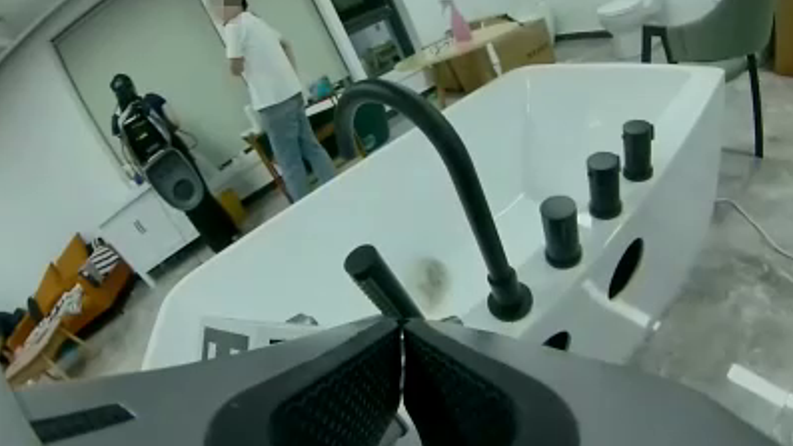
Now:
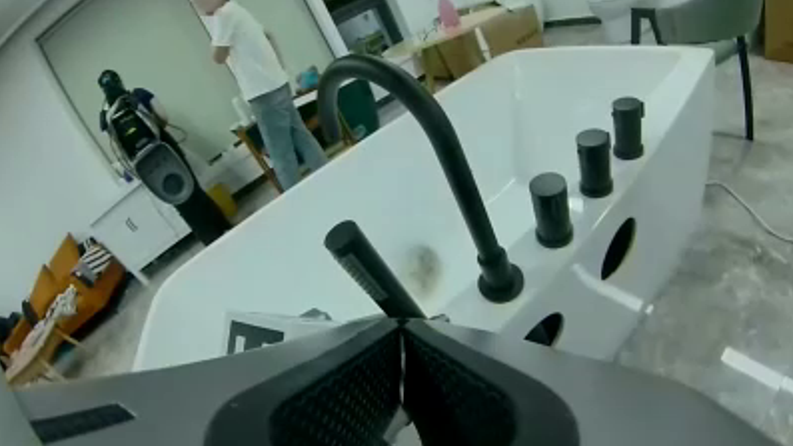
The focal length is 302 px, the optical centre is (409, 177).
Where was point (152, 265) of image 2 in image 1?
[159, 267]
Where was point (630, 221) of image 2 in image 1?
[638, 241]
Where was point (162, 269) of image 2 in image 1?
[169, 272]
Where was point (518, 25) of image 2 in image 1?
[529, 39]
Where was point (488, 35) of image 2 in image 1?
[499, 49]
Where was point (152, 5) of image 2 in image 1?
[167, 10]
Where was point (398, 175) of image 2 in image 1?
[409, 191]
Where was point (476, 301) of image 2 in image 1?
[485, 318]
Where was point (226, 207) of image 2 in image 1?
[235, 212]
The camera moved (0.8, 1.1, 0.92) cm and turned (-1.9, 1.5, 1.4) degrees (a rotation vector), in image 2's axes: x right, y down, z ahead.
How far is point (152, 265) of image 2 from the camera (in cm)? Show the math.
Match in image 1: (159, 267)
Lens distortion: too large to triangulate
Depth by eye ≈ 234.1 cm
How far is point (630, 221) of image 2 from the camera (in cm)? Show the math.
Match in image 1: (638, 241)
Lens distortion: too large to triangulate
Depth by eye ≈ 38.5 cm
